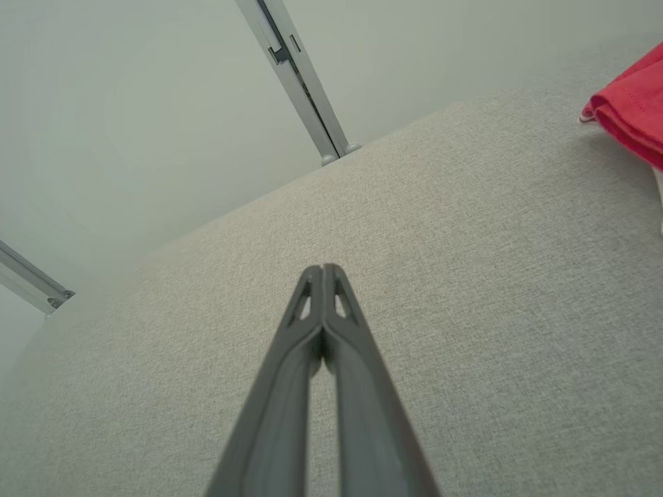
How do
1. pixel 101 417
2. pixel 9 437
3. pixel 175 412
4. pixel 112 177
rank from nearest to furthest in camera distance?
pixel 175 412
pixel 101 417
pixel 9 437
pixel 112 177

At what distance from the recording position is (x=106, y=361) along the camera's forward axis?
37.1 cm

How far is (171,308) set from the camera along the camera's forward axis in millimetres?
384

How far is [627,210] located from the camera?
228 mm

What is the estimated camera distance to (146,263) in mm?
536

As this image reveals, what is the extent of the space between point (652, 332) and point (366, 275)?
17.3cm

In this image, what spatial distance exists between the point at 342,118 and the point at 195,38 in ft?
1.153

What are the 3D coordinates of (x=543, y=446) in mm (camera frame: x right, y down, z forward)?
(104, 97, 170)

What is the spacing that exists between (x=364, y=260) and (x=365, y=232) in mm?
36

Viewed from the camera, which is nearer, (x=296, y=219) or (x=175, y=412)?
(x=175, y=412)

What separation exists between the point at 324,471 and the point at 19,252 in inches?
48.88

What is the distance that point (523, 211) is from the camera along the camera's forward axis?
0.263 m

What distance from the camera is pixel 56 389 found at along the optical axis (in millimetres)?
382

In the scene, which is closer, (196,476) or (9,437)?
(196,476)

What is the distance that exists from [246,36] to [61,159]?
0.563 m

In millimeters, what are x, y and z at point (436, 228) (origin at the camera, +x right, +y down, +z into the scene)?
(86, -17, 288)

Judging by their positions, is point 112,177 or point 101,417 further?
point 112,177

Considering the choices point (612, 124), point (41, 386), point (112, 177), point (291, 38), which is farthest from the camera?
point (112, 177)

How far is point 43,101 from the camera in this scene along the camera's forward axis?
72.1 centimetres

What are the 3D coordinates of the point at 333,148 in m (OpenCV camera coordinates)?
(0.004, -0.247, 0.840)

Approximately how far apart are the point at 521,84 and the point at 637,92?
0.731ft

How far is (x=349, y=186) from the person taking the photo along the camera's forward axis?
0.402m

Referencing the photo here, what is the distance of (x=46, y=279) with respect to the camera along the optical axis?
3.336 ft
